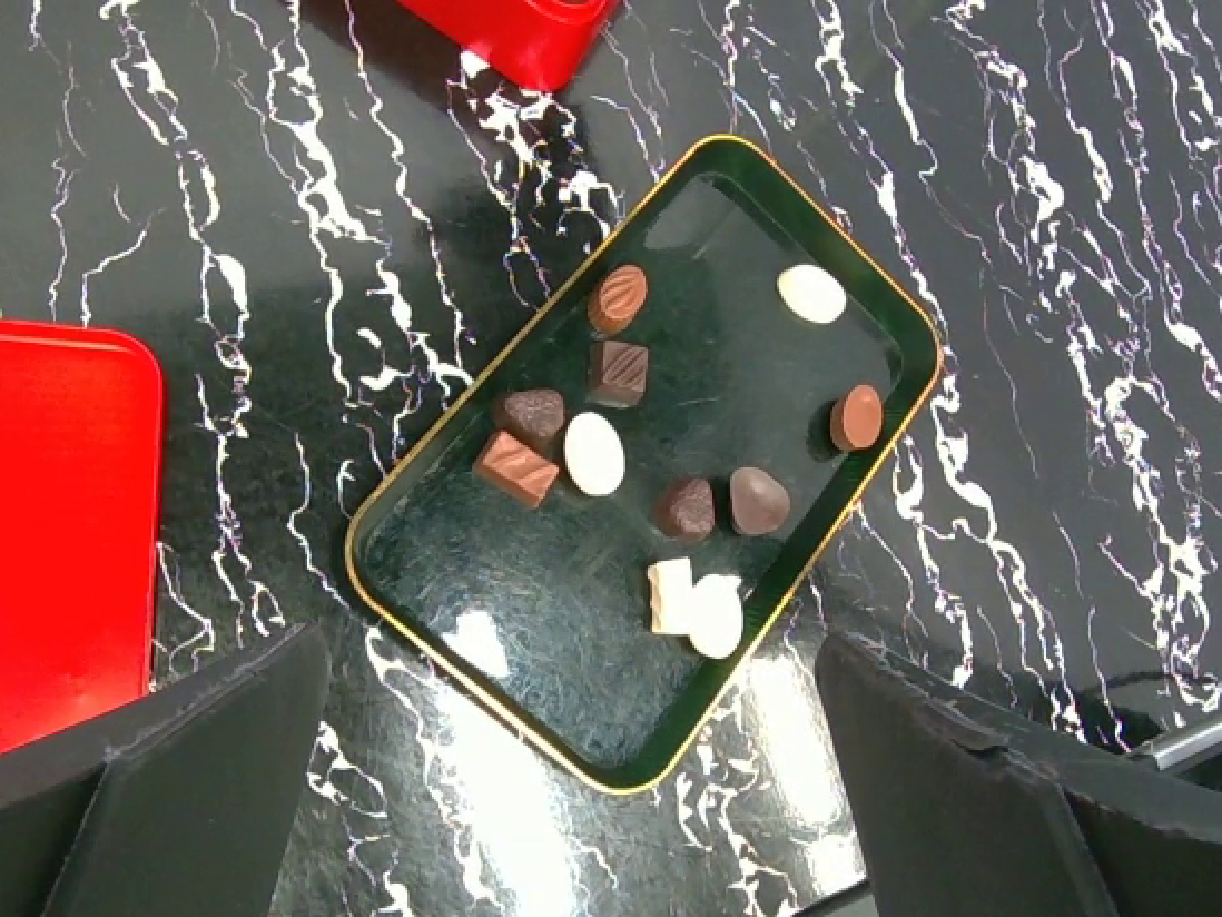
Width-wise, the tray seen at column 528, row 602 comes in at eighteen centimetres.
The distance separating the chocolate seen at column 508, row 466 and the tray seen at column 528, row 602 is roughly six centimetres.
